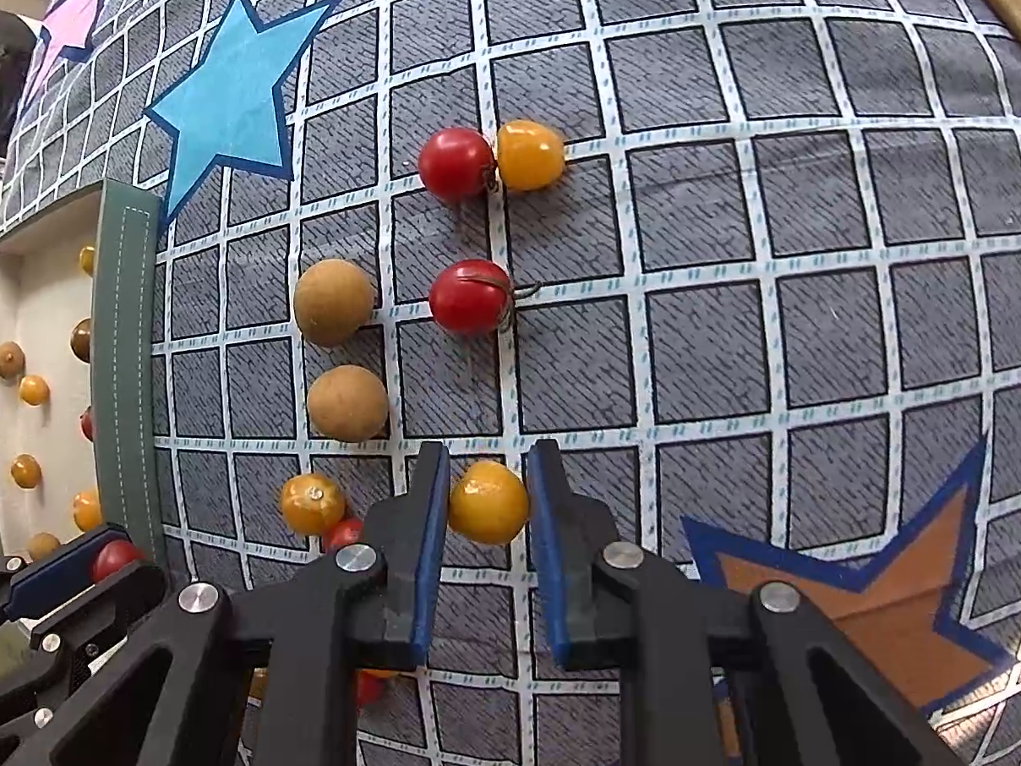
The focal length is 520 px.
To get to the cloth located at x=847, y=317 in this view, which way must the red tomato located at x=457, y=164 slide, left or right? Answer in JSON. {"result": "right"}
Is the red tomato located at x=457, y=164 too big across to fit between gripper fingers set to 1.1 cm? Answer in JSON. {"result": true}
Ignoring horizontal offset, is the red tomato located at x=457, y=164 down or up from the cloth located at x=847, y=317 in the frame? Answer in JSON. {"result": "up"}
